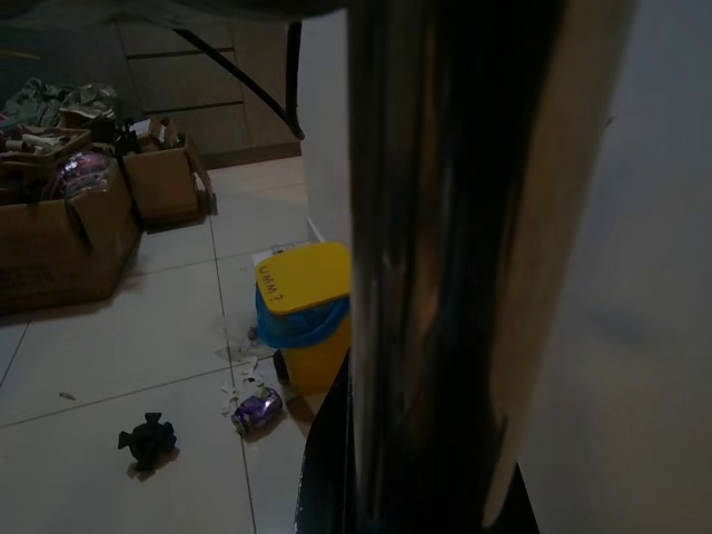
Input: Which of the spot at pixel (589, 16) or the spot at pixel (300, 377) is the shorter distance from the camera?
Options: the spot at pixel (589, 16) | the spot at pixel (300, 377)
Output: the spot at pixel (589, 16)
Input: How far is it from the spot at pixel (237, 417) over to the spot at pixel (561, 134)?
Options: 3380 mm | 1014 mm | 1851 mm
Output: 1014 mm
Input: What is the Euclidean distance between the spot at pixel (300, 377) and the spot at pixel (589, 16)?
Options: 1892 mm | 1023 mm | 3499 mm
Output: 1023 mm
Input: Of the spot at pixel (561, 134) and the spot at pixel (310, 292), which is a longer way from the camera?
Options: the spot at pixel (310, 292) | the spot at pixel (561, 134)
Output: the spot at pixel (310, 292)
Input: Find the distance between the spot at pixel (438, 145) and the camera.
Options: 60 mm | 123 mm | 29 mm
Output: 60 mm
